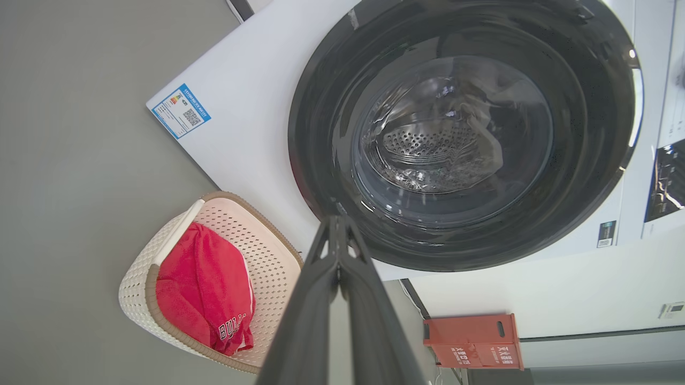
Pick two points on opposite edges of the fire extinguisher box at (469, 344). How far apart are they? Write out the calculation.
Physical span ≈ 45.0 cm
Endpoints: (431, 347), (519, 342)
Span in pixels = sqrt((519 - 431)^2 + (347 - 342)^2) = 88 px
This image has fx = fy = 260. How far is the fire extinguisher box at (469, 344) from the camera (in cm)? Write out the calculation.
Depth = focal length * physical span / span in pixels = 260 * 45.0 / 88 = 133.0 cm
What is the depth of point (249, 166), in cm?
50.7
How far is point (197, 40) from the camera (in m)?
0.644
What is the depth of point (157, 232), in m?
0.457
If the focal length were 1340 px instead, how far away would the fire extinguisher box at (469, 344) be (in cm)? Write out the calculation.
Depth = focal length * physical span / span in pixels = 1340 * 45.0 / 88 = 685.2 cm
